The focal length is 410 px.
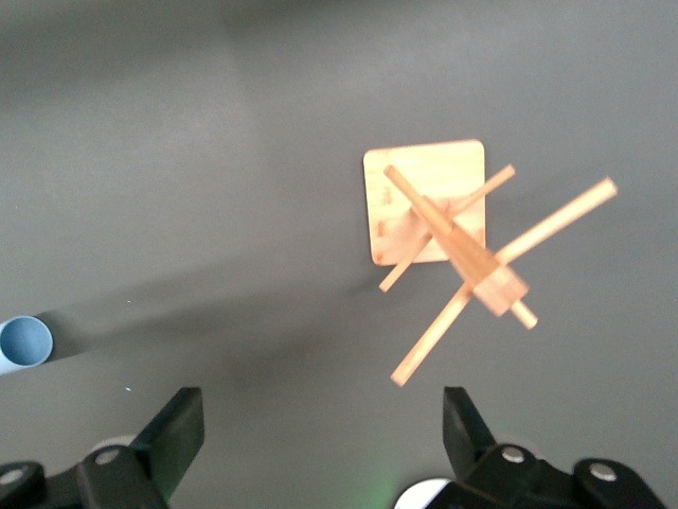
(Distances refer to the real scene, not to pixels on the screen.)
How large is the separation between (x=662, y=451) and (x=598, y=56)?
0.622 m

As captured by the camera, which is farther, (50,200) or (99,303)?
(99,303)

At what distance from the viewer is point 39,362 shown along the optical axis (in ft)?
2.065

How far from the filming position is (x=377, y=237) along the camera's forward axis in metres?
0.582

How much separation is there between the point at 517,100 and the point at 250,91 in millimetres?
354

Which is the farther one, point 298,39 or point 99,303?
point 99,303

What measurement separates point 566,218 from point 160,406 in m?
0.676

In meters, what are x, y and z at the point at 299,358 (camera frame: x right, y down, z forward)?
(-0.067, 0.162, 0.647)

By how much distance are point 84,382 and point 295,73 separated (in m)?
0.596

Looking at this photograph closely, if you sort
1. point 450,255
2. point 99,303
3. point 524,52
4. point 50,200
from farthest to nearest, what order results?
point 99,303, point 50,200, point 524,52, point 450,255

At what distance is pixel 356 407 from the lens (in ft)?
2.185

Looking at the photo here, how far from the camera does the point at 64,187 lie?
590 millimetres

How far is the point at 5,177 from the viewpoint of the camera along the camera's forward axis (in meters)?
0.590

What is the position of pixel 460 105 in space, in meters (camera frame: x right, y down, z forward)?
(0.157, -0.199, 0.541)

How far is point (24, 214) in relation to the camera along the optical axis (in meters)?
0.604

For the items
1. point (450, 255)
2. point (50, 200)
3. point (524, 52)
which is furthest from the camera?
point (50, 200)

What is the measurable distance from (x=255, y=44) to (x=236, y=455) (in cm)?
64.4

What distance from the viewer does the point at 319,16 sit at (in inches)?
20.43

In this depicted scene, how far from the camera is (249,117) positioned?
55.5 centimetres

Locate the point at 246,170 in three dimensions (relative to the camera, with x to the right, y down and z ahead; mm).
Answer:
(-134, -120, 574)

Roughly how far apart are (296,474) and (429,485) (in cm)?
22.8

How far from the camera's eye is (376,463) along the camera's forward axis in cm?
69.2

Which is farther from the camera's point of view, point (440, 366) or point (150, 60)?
point (440, 366)
